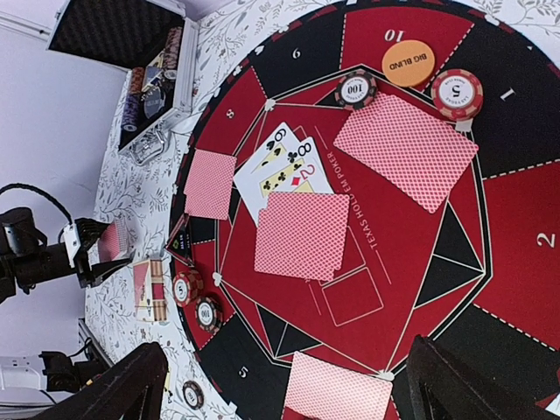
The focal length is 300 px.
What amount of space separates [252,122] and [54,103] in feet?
2.048

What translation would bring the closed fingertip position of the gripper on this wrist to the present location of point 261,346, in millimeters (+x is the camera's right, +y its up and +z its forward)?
(-22, -85, 184)

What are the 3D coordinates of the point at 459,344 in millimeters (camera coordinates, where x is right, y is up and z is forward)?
(126, -96, 171)

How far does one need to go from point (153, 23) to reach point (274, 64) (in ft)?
0.990

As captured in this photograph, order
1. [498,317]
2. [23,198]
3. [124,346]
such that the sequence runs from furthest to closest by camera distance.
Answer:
[23,198] → [124,346] → [498,317]

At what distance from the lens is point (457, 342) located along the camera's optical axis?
0.173 meters

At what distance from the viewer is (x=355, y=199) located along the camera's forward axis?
241 millimetres

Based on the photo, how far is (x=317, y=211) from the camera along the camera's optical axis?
261 mm

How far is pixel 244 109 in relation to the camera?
341 millimetres

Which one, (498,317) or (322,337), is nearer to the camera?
(498,317)

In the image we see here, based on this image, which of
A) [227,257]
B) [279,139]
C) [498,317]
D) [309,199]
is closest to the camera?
[498,317]

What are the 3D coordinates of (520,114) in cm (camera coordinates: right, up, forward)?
(17.5, 6.9, 16.3)

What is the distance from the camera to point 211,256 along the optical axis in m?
0.339

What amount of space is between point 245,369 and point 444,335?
8.04 inches

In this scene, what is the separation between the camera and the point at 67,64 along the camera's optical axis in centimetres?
58.2

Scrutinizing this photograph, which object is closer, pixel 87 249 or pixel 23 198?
pixel 87 249

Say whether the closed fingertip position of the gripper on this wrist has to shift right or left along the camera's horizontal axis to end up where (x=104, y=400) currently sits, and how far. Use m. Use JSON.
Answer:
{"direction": "left", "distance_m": 0.047}

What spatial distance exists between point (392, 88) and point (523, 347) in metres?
0.228

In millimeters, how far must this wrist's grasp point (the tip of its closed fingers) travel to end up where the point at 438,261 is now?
150

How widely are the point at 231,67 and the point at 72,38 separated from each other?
1.128 feet

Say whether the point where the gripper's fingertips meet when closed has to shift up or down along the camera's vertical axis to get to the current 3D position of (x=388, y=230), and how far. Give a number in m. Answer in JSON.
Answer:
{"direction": "up", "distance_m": 0.035}

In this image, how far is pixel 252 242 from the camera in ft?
0.995

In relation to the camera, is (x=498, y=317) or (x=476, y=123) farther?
(x=476, y=123)

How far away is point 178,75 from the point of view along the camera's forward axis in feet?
1.327

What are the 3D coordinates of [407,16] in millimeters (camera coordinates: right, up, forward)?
(120, 184, 227)

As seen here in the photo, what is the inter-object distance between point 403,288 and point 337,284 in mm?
57

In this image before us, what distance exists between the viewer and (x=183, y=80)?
41.3 centimetres
